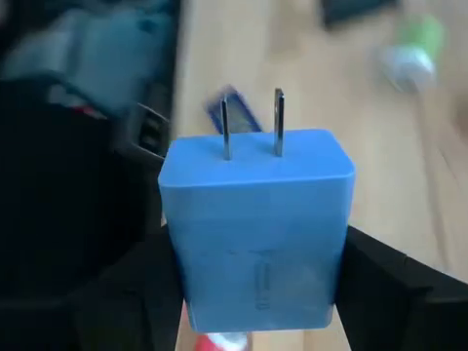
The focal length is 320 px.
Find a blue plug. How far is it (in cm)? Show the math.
Location: (254, 219)
Opposite edges: (169, 232), (352, 195)
Size in pixels = sqrt((352 - 169)^2 + (232 - 195)^2) = 187 px
Physical size ≈ 4.6 cm
Distance = focal length * physical size / size in pixels = 320 * 4.6 / 187 = 7.9 cm
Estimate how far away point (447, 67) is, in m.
0.231
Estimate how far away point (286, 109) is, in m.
0.281
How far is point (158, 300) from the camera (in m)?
0.072
